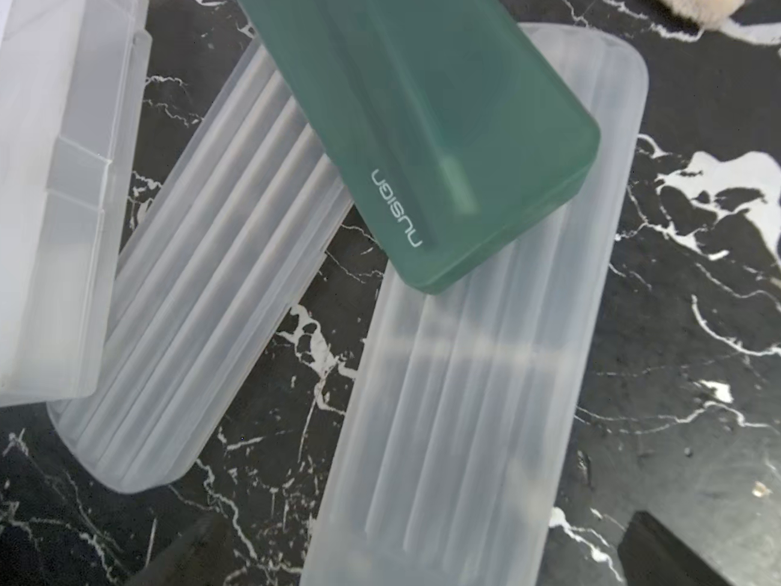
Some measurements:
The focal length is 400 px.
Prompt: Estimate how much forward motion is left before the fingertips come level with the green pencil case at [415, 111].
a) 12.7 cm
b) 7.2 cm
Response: b

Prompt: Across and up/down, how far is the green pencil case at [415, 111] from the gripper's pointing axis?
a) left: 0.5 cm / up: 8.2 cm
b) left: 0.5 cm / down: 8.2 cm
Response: a

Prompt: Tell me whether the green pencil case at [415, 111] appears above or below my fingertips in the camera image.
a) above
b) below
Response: a

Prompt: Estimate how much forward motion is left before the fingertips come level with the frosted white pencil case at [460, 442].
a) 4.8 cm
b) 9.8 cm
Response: a

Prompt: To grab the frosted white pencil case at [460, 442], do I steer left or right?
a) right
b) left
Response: a

